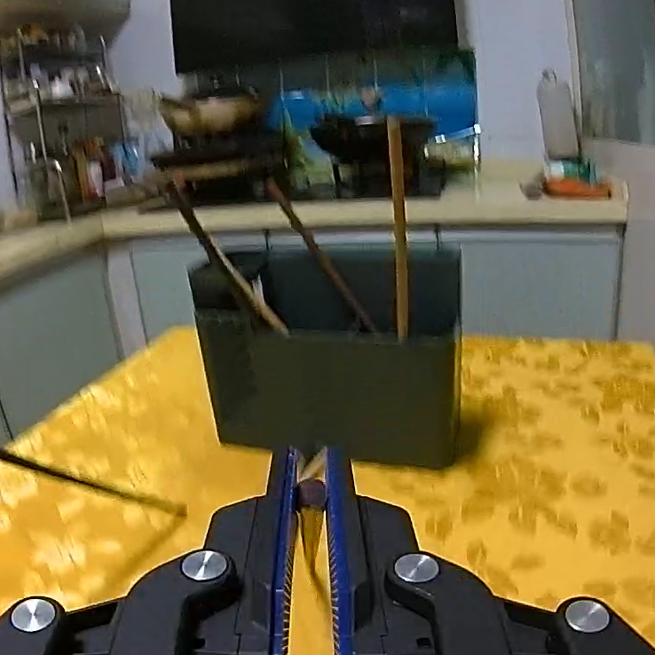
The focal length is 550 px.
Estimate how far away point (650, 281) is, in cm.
81.0
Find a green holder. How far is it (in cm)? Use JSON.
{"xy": [343, 395], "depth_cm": 41.7}
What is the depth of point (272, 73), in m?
1.56
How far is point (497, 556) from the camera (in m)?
0.32
